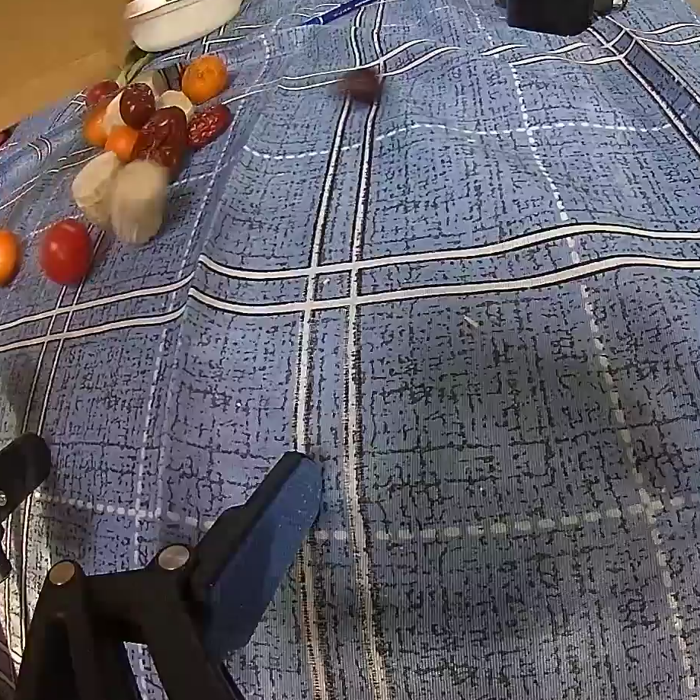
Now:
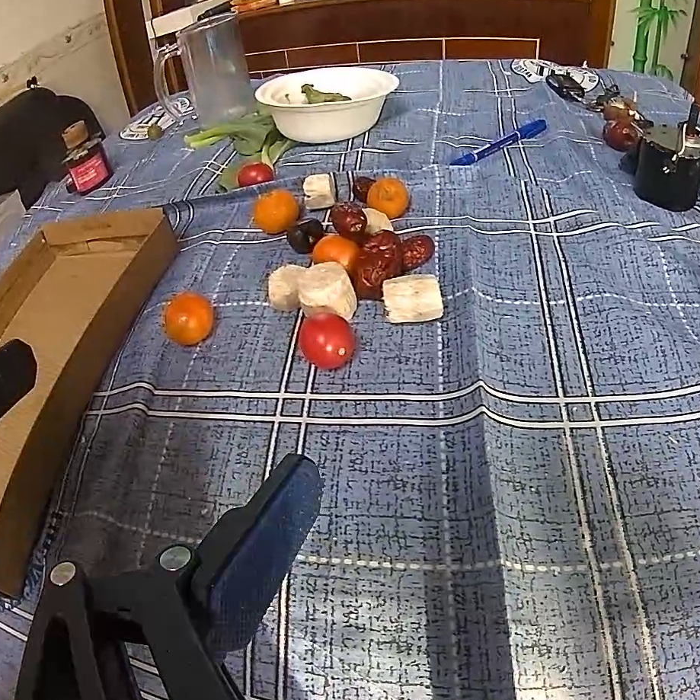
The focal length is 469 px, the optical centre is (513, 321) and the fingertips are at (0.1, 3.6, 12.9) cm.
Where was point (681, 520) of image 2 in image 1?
[463, 465]
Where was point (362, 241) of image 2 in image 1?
[142, 124]
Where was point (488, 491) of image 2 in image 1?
[170, 407]
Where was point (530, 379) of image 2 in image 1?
[281, 247]
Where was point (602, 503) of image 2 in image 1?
[332, 428]
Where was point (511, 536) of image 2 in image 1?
[189, 475]
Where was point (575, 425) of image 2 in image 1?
[320, 305]
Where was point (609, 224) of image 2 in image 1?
[448, 48]
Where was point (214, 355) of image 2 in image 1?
[23, 283]
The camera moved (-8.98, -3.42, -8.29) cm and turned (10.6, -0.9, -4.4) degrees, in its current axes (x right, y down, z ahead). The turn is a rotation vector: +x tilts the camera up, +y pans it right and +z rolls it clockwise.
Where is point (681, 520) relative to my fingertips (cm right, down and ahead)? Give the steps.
In image 1: (463, 465)
Lens distortion: too large to triangulate
Depth ≈ 18.7 cm
Right of the camera ≈ 7.6 cm
Down from the camera ≈ 8.9 cm
From the fingertips = (right, down, depth) - fingertips = (7.6, 8.9, 18.7) - (0.1, 3.6, 12.9) = (7.5, 5.3, 5.8) cm
Would closing now pinch that exact spot? no
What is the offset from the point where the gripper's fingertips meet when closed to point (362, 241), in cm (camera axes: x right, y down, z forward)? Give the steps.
In image 1: (142, 124)
Lens distortion: too large to triangulate
Depth ≈ 27.7 cm
Right of the camera ≈ -9.3 cm
Down from the camera ≈ -4.9 cm
From the fingertips = (right, down, depth) - fingertips = (-9.3, -4.9, 27.7) - (0.1, 3.6, 12.9) = (-9.4, -8.5, 14.8) cm
Would closing now pinch that exact spot? no
